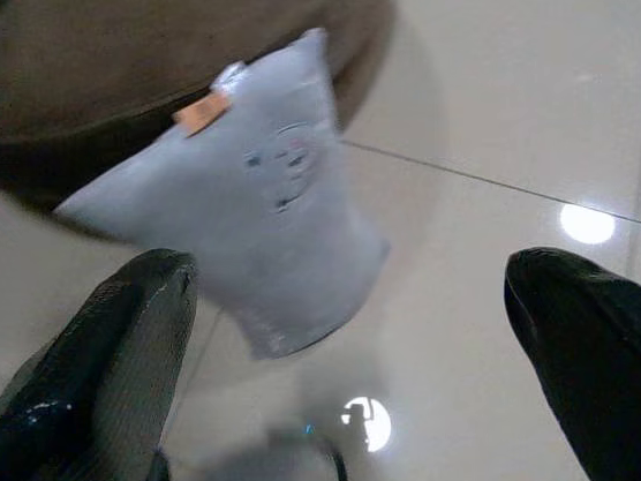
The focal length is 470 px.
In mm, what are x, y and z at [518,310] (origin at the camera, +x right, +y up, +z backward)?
(42, -15, -100)

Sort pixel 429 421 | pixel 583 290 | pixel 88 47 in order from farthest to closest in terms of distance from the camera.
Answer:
pixel 429 421 → pixel 88 47 → pixel 583 290

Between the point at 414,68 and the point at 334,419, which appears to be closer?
the point at 334,419

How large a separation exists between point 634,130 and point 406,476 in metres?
0.675

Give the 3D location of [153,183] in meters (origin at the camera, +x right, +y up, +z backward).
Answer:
(-0.146, 0.050, -0.406)

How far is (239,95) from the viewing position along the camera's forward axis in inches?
16.28

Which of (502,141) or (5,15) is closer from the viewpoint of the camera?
(5,15)

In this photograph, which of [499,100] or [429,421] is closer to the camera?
[429,421]

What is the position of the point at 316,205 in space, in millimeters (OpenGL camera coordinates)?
(-4, 36, -478)

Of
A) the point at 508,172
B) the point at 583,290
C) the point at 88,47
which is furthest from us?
the point at 508,172

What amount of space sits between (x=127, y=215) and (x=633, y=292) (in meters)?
0.402

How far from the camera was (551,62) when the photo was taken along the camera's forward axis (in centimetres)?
84.4

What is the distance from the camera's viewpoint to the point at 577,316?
0.254ft

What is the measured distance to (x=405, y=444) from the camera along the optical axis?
2.130 ft

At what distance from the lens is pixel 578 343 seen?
0.078 m

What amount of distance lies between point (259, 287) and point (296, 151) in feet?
0.508

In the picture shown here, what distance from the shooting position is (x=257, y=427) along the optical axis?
0.671 m

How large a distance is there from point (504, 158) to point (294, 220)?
0.488 m

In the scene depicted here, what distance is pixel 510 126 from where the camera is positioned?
81.4 cm

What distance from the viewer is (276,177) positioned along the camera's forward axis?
431 mm

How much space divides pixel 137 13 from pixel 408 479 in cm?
63.9

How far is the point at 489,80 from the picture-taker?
844 mm

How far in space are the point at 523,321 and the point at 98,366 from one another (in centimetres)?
8.1
